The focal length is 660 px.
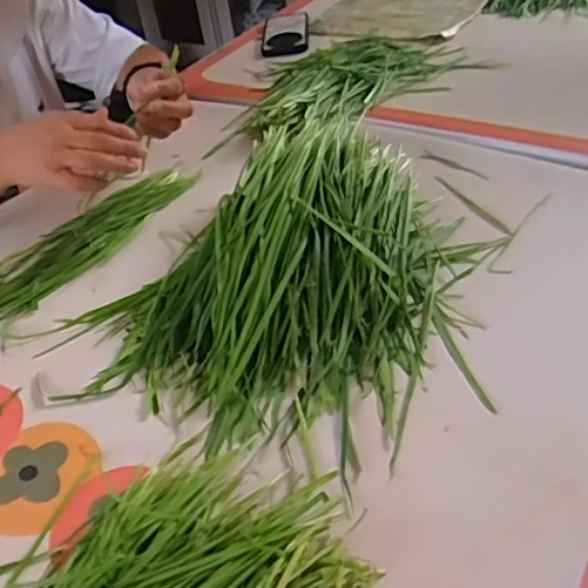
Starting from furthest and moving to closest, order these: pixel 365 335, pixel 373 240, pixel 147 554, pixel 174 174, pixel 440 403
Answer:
pixel 174 174 → pixel 373 240 → pixel 365 335 → pixel 440 403 → pixel 147 554

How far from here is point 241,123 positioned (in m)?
0.884

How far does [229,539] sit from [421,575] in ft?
0.402

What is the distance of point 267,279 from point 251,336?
0.052 metres

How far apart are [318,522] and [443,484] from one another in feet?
0.311

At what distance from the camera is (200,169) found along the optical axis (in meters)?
0.810

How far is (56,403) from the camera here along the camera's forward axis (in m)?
0.559

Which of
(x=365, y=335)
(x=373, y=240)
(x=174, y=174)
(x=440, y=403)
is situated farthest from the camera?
(x=174, y=174)

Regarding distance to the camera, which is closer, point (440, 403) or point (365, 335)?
point (440, 403)

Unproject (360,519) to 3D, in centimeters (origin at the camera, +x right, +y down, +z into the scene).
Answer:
(4.4, 14.8, 43.8)

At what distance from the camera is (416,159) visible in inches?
30.31

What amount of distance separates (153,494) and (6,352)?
0.812 ft

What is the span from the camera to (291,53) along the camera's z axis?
41.32 inches

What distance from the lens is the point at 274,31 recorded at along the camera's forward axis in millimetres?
1131

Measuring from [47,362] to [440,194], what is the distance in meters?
0.434

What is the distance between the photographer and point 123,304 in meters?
0.633

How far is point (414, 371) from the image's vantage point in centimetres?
53.9

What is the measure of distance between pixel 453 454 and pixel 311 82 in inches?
21.84

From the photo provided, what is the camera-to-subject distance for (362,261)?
594mm

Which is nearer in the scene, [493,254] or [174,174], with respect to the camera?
[493,254]

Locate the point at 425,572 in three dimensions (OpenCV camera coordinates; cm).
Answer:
(8.2, 17.4, 41.8)

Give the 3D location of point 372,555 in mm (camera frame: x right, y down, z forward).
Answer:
(50, 168, 428)
